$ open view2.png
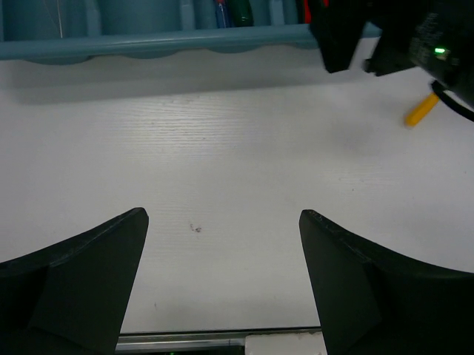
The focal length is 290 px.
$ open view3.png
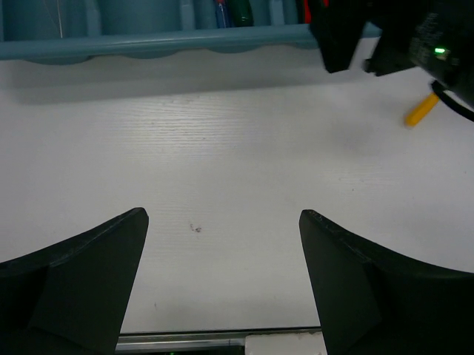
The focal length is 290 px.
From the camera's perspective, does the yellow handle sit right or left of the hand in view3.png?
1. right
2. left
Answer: 1
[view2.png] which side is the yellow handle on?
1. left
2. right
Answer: 2
